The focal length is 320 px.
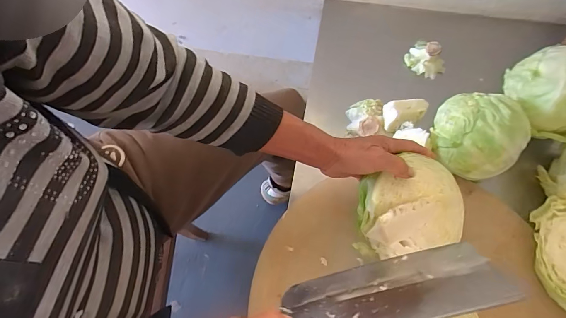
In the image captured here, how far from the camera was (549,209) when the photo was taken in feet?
1.380

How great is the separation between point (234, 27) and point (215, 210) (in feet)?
1.673

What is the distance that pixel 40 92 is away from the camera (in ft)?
0.693

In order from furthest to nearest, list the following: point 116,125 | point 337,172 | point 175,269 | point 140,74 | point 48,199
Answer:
point 175,269 → point 337,172 → point 116,125 → point 140,74 → point 48,199

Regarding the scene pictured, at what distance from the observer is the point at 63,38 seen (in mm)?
197

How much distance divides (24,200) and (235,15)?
669 millimetres

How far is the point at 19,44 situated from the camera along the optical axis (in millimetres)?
175

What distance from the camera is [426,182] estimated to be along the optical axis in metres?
0.398

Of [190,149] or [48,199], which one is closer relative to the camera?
[48,199]

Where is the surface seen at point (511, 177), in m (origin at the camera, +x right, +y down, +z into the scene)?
(0.426, 0.034, 0.593)

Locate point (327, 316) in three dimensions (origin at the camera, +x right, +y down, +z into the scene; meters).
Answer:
(0.041, 0.146, 0.295)

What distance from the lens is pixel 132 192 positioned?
36.4cm

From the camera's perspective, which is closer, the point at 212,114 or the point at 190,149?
the point at 212,114

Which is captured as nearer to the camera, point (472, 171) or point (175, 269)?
point (472, 171)

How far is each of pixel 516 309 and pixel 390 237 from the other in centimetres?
22.5

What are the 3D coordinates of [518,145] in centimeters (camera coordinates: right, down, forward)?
(32.7, -1.8, 44.1)

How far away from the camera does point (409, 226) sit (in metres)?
0.383

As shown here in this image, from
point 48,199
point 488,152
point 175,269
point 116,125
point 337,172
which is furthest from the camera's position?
point 175,269

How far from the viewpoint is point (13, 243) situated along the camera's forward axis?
190mm

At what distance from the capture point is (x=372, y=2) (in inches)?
26.28

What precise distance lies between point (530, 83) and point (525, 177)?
0.653 ft

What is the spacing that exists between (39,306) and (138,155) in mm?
264

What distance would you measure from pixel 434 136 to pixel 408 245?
181 millimetres
